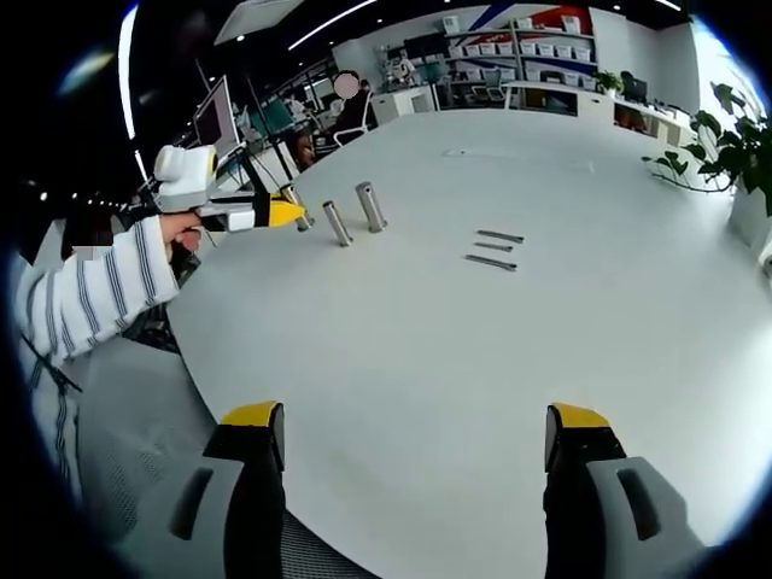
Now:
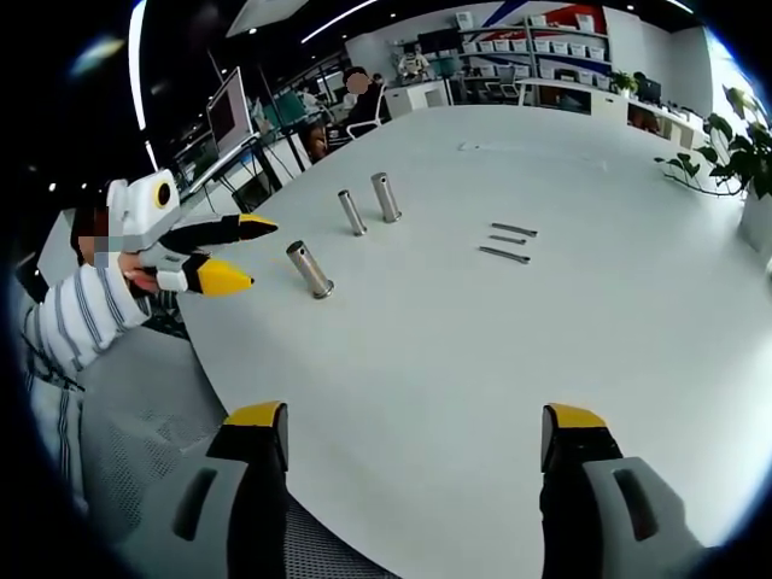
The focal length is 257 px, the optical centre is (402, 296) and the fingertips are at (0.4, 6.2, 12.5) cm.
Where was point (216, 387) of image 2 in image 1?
[207, 401]
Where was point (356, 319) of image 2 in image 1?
[345, 328]
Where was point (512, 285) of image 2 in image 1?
[501, 291]
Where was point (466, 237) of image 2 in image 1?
[453, 244]
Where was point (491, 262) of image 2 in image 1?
[478, 270]
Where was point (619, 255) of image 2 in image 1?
[609, 256]
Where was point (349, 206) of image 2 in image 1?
[334, 217]
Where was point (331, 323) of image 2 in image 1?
[320, 333]
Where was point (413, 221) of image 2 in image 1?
[399, 229]
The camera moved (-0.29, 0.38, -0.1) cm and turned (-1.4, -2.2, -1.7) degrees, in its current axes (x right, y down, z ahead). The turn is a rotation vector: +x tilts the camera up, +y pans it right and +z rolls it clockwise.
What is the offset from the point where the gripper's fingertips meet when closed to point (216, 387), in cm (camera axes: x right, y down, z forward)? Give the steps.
In image 1: (207, 401)
Lens distortion: too large to triangulate
Depth by eye ≈ 22.4 cm
Right of the camera ≈ -21.4 cm
Down from the camera ≈ 10.6 cm
Offset = (right, down, depth) - fingertips = (-21.4, 10.6, 22.4) - (0.4, 6.2, 12.5) = (-21.8, 4.4, 9.9) cm
Would closing now pinch that exact spot? no
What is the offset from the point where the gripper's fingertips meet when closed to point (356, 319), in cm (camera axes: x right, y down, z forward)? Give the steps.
In image 1: (345, 328)
Lens distortion: small
With the camera's turn undone = (345, 328) rotated by (1.4, 2.2, 1.7) degrees = (355, 320)
Disparity in x = 355 - 356 = -1 px, too small to triangulate
Depth by eye ≈ 23.4 cm
Right of the camera = (x - centre x) * depth / focal length = (356 - 402) * 23.4 / 257 = -4.2 cm
Down from the camera = (y - centre y) * depth / focal length = (319 - 296) * 23.4 / 257 = 2.1 cm
Offset = (right, down, depth) - fingertips = (-4.2, 2.1, 23.4) - (0.4, 6.2, 12.5) = (-4.6, -4.1, 10.9) cm
Would closing now pinch that exact spot? no
